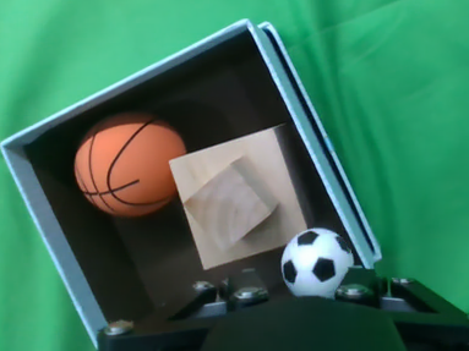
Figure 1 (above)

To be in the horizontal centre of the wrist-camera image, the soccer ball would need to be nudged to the left.
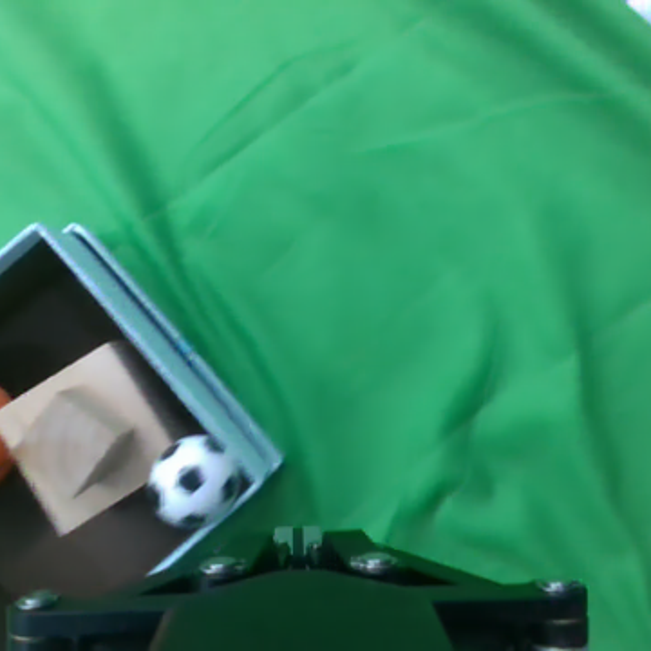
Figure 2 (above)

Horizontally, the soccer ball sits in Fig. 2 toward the left.
